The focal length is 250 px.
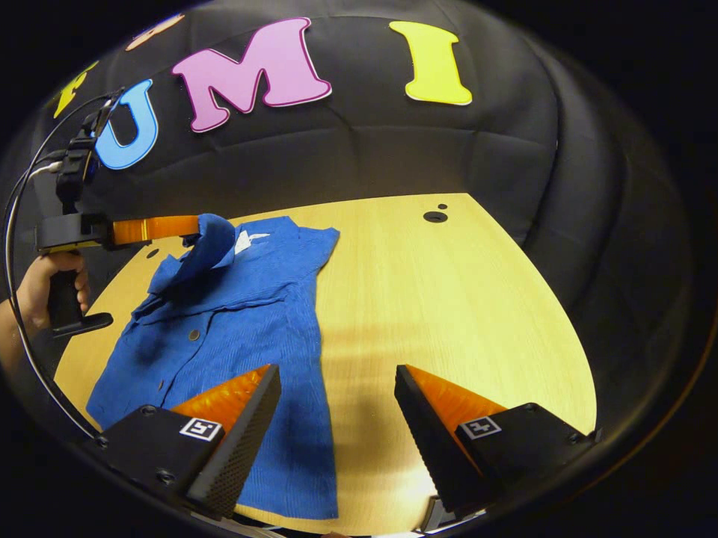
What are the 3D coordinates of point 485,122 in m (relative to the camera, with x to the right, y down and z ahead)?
(0.322, -0.396, 0.414)

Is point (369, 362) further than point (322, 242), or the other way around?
point (322, 242)

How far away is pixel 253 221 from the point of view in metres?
0.564

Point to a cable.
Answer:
[10, 246]

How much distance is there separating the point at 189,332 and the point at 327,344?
0.223 m

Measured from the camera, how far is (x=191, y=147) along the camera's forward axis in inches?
17.12

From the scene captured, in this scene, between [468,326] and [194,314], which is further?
[194,314]

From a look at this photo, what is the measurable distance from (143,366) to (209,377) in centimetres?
15.9

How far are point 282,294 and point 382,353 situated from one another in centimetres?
17.7

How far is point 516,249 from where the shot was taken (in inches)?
15.36

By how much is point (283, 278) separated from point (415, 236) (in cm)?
26.5

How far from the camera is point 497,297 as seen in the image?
0.309 m

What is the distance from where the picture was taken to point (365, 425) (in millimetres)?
194

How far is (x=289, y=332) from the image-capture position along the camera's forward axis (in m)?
0.276

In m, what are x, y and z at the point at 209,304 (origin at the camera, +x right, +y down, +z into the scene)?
(-0.240, 0.065, 0.332)

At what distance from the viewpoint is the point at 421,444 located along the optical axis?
8.2 centimetres

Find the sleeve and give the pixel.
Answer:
(215, 237)

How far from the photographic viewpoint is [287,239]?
48.4 centimetres

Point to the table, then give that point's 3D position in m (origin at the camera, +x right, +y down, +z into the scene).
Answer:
[457,299], at (0.140, 0.047, 0.319)

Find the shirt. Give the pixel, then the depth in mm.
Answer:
[232,329], 301 mm

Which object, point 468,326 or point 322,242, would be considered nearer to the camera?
point 468,326
